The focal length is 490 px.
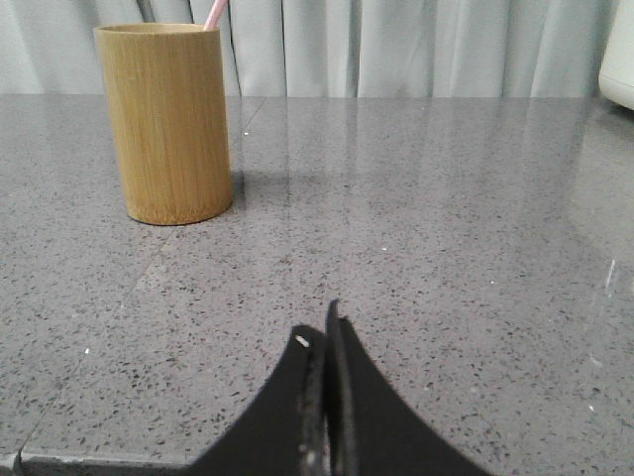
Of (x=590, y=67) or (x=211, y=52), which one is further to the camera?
(x=590, y=67)

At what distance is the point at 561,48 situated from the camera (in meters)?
0.696

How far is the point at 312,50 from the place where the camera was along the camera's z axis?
0.724 metres

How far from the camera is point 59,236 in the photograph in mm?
343

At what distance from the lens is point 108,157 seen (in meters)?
0.498

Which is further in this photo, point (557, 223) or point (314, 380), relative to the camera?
point (557, 223)

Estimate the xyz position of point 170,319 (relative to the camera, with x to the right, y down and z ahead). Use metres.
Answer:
(-0.075, 0.049, 0.256)

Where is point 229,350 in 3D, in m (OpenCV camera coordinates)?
(-0.041, 0.060, 0.235)

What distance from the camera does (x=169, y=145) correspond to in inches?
12.90

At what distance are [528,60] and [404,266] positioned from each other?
55.6 centimetres

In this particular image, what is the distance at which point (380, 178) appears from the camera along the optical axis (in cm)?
43.9

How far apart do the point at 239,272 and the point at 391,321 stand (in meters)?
0.099

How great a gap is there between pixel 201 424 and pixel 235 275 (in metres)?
0.111

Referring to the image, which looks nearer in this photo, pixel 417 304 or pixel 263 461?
pixel 263 461

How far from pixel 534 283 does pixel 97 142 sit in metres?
0.468

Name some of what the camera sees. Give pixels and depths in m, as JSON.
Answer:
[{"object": "cylinder", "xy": [169, 121], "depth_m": 0.321}]

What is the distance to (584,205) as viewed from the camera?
38.4 centimetres

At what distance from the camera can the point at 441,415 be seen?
0.199 meters
